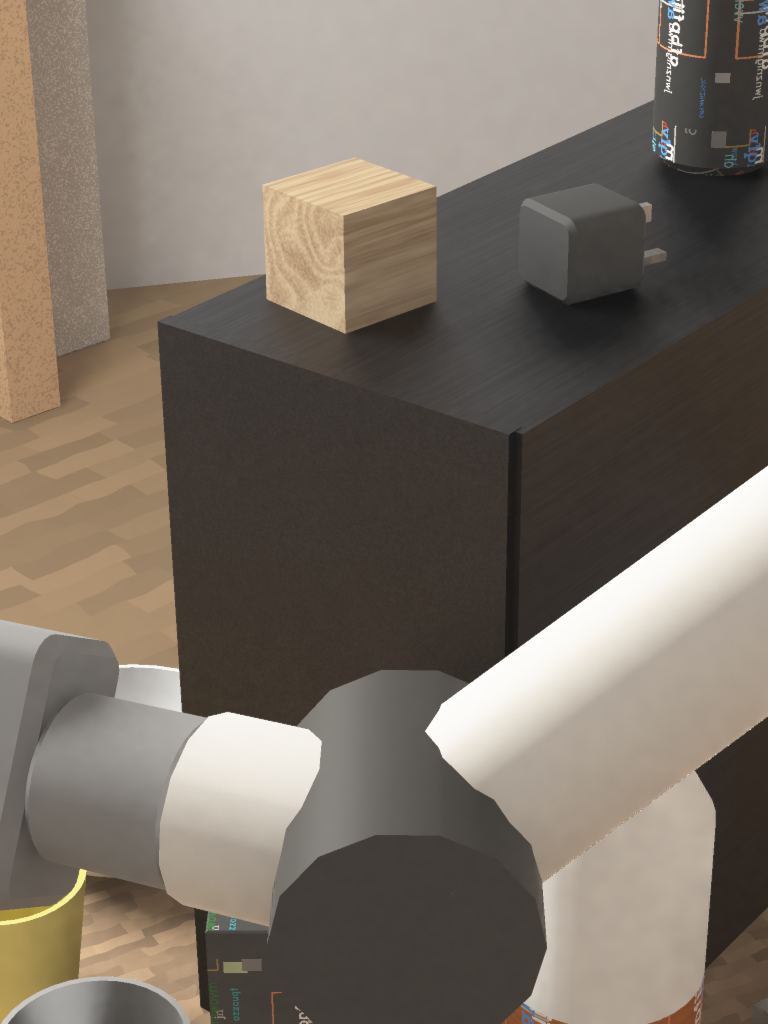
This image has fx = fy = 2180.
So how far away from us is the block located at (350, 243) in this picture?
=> 925 mm
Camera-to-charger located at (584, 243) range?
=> 952 mm
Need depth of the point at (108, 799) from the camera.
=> 677 mm
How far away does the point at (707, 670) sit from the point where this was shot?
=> 646 mm
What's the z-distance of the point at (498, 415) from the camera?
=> 868 mm
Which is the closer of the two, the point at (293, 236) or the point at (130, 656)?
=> the point at (293, 236)
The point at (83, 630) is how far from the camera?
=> 2685 mm
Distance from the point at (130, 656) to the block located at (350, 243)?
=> 1753 mm
